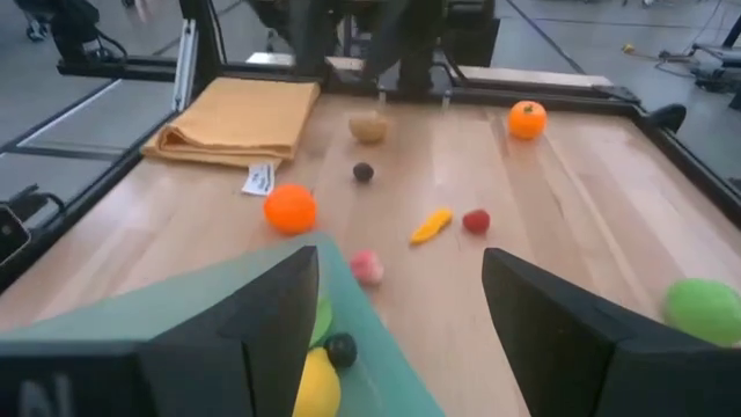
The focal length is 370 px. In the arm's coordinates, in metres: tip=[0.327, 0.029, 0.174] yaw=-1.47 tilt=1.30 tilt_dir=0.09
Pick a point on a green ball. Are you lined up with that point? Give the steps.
Green ball: pixel (701, 301)
Spot straight below the gripper: below the picture
Error right in the picture ≈ 0.255 m
Error up in the picture ≈ 0.115 m
Picture right, in the arm's axes = (cos(yaw), sin(yaw)) = (cos(-1.47), sin(-1.47)) = (0.101, -0.995)
Picture up, in the arm's axes = (-sin(yaw), cos(yaw)) = (0.995, 0.101)
Move = error right × picture right + error up × picture up = 0.255 × (0.101, -0.995) + 0.115 × (0.995, 0.101) = (0.140, -0.242) m
Goal = tip + move = (0.327, 0.029) + (0.140, -0.242) = (0.467, -0.213) m
Distance to move = √(0.140² + (-0.242)²) = 0.280 m
Lined up (within 0.02 m)? 0.280 ≥ 0.02, so no
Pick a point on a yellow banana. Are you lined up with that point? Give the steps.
Yellow banana: pixel (438, 220)
Spot straight below the gripper: below the picture
Error right in the picture ≈ 0.066 m
Error up in the picture ≈ 0.234 m
Picture right, in the arm's axes = (cos(yaw), sin(yaw)) = (cos(-1.47), sin(-1.47)) = (0.101, -0.995)
Picture up, in the arm's axes = (-sin(yaw), cos(yaw)) = (0.995, 0.101)
Move = error right × picture right + error up × picture up = 0.066 × (0.101, -0.995) + 0.234 × (0.995, 0.101) = (0.239, -0.042) m
Goal = tip + move = (0.327, 0.029) + (0.239, -0.042) = (0.566, -0.013) m
Distance to move = √(0.239² + (-0.042)²) = 0.243 m
Lined up (within 0.02 m)? 0.243 ≥ 0.02, so no
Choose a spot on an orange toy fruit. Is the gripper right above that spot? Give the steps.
Orange toy fruit: pixel (290, 207)
Spot straight below the gripper: below the picture
Error right in the picture ≈ -0.086 m
Error up in the picture ≈ 0.218 m
Picture right, in the arm's axes = (cos(yaw), sin(yaw)) = (cos(-1.47), sin(-1.47)) = (0.101, -0.995)
Picture up, in the arm's axes = (-sin(yaw), cos(yaw)) = (0.995, 0.101)
Move = error right × picture right + error up × picture up = -0.086 × (0.101, -0.995) + 0.218 × (0.995, 0.101) = (0.208, 0.108) m
Goal = tip + move = (0.327, 0.029) + (0.208, 0.108) = (0.535, 0.137) m
Distance to move = √(0.208² + 0.108²) = 0.234 m
Lined up (within 0.02 m)? 0.234 ≥ 0.02, so no
